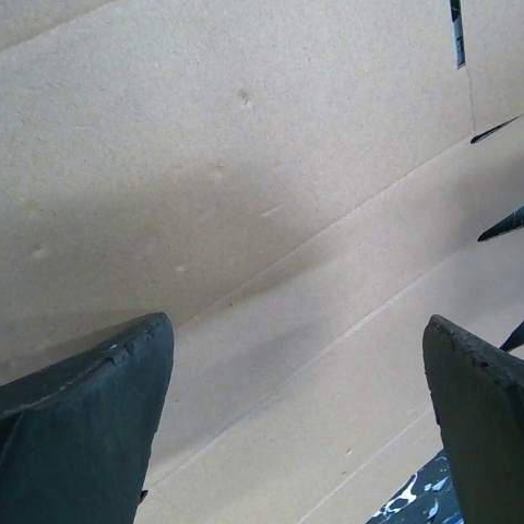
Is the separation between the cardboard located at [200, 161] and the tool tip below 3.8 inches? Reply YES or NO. YES.
